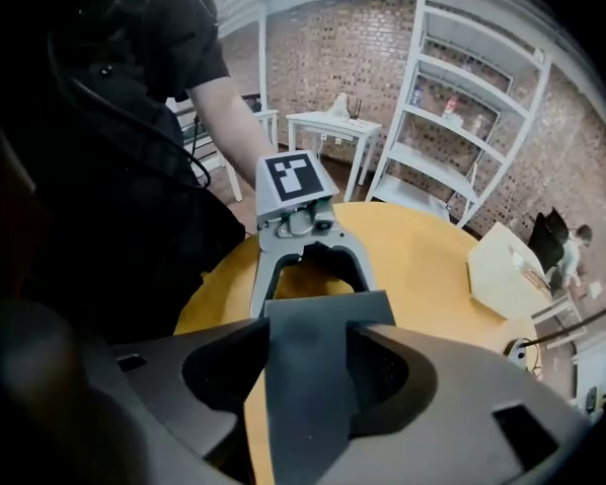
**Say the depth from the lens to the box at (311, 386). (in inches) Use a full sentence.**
The distance from the camera to the box at (311, 386) is 3.1 inches.

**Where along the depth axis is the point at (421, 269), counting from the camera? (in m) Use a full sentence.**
The camera sees the point at (421, 269) at a depth of 0.250 meters.

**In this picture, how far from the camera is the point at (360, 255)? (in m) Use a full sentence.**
The point at (360, 255) appears at a camera distance of 0.170 meters.

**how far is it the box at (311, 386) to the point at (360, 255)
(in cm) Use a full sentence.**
In the real scene, the box at (311, 386) and the point at (360, 255) are separated by 13.7 centimeters, point to point.

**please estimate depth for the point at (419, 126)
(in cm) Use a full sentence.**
The depth of the point at (419, 126) is 117.4 centimeters.

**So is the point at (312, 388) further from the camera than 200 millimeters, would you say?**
nope

